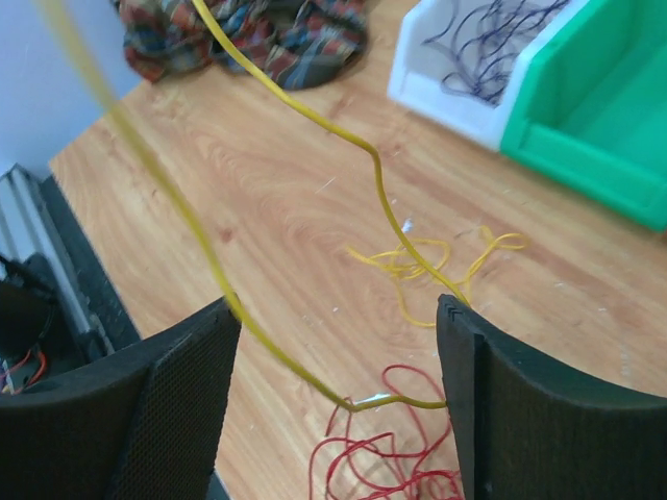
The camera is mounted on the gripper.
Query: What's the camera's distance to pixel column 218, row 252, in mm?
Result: 420 millimeters
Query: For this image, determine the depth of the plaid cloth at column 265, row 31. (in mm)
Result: 507 millimeters
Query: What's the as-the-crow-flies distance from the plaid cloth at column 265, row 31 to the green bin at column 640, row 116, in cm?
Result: 39 centimeters
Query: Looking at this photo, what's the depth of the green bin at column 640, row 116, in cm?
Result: 32 centimeters
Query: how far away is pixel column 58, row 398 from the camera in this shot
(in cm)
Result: 6 centimeters
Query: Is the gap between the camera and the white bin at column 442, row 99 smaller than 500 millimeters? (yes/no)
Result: yes
